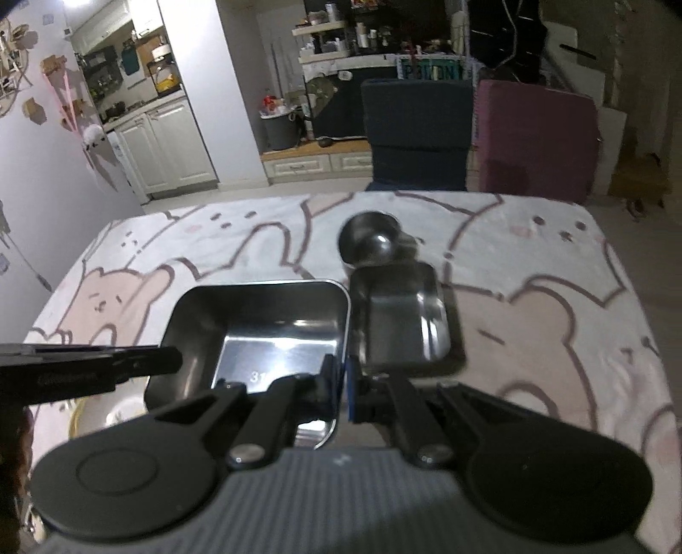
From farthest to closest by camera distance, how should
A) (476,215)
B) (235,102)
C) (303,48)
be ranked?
(235,102)
(303,48)
(476,215)

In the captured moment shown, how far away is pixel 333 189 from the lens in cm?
207.6

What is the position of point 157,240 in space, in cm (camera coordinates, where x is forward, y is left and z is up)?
(61.6, 40.9, 11.2)

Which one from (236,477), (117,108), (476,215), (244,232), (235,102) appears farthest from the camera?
(117,108)

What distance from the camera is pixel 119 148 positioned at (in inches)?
84.98

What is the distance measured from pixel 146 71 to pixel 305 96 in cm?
163.8

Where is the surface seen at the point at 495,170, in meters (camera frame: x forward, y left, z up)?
(1.608, -0.904, 0.701)

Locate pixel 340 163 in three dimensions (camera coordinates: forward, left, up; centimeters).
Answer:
(207.8, 0.5, 87.5)

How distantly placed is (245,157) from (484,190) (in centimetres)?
167.5

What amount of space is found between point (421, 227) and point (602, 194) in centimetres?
226.7

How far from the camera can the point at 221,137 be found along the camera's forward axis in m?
2.024

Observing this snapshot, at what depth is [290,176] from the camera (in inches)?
87.36

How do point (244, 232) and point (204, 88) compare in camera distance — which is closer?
point (244, 232)

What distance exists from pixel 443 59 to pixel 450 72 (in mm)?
96

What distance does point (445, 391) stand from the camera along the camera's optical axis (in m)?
0.082

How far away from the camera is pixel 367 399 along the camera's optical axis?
94mm

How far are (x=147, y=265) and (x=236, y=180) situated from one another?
1973mm

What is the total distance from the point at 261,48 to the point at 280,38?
166 mm

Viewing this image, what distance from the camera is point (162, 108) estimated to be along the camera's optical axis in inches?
73.73

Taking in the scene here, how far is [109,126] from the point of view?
6.544 feet

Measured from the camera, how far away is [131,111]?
197.1 cm

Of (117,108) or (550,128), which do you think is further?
(117,108)

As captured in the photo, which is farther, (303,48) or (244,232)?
(303,48)
